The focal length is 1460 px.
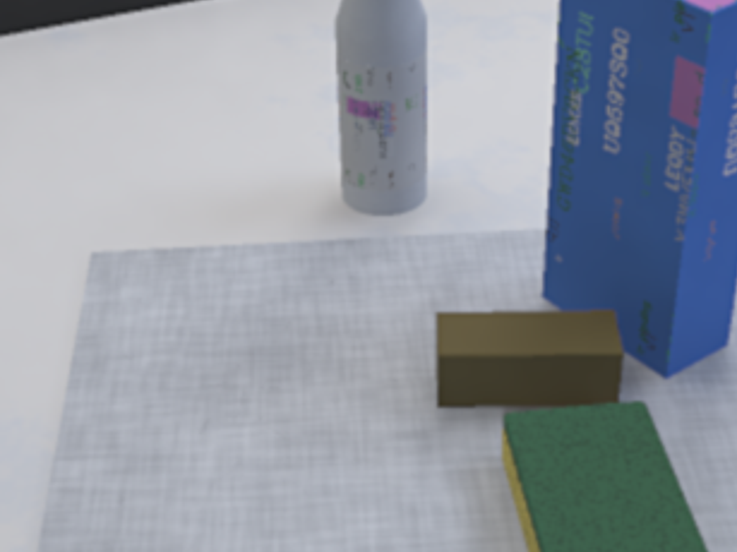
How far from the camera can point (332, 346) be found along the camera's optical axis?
664 millimetres

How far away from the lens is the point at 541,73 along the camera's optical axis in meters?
0.881

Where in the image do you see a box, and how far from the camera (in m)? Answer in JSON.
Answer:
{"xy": [656, 140], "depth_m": 0.589}

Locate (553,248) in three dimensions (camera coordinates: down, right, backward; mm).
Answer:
(-12, 83, -669)

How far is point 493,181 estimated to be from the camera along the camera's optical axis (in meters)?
0.782

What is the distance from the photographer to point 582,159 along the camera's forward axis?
63.0 cm

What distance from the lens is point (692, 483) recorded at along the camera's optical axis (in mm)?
587

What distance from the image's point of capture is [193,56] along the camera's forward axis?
0.914 m

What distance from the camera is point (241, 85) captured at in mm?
880

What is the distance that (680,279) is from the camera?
609 mm
